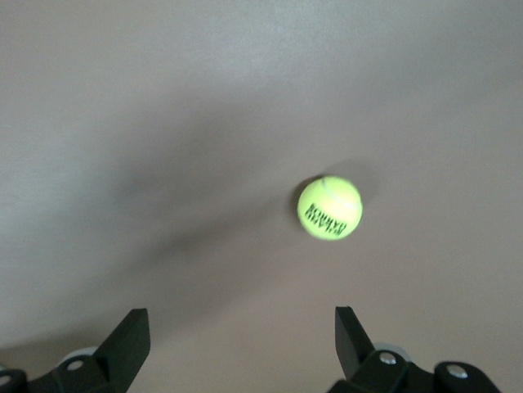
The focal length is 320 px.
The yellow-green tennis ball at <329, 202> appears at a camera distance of 32 centimeters.
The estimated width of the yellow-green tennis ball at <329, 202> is 7 centimeters.
